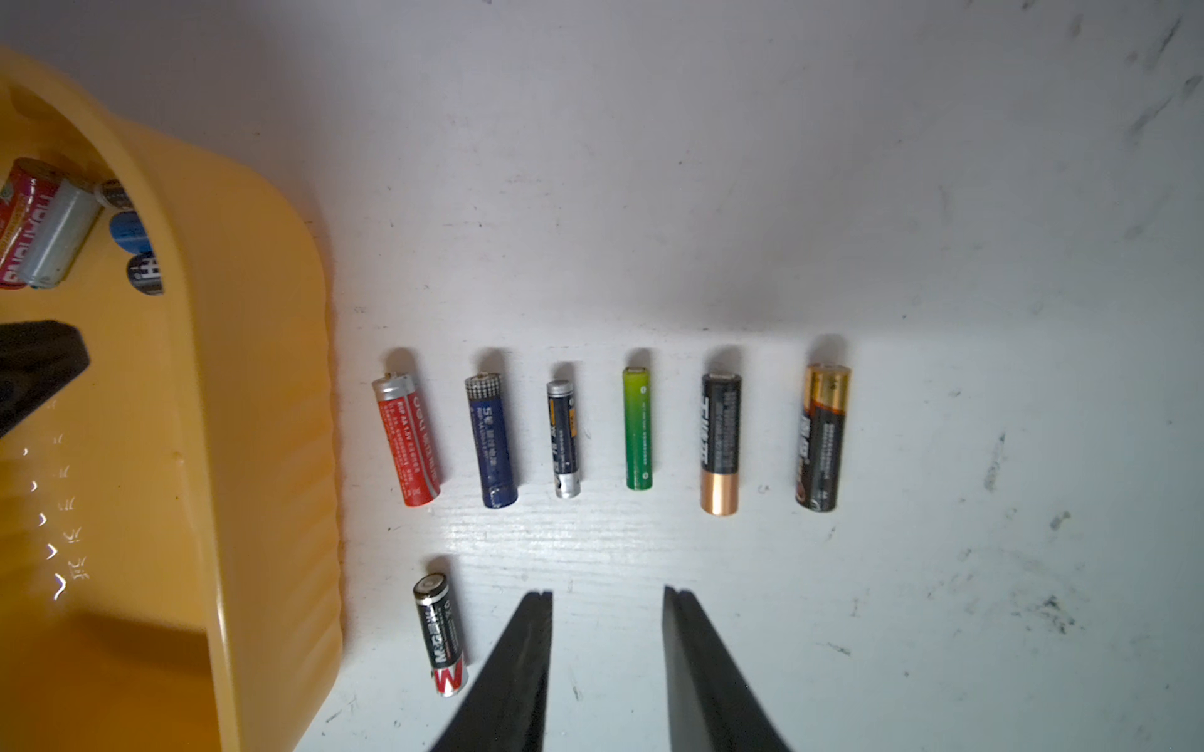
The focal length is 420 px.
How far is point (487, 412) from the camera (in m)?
0.15
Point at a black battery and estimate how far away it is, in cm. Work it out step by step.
Location: (441, 641)
Endpoints: (427, 574), (455, 694)
Span in pixels = sqrt((455 - 427)^2 + (694 - 574)^2) = 123 px
Physical span ≈ 5.0 cm
Depth = focal length * physical span / span in pixels = 420 * 5.0 / 123 = 17.1 cm
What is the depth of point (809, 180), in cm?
14.1
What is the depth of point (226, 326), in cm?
11.2
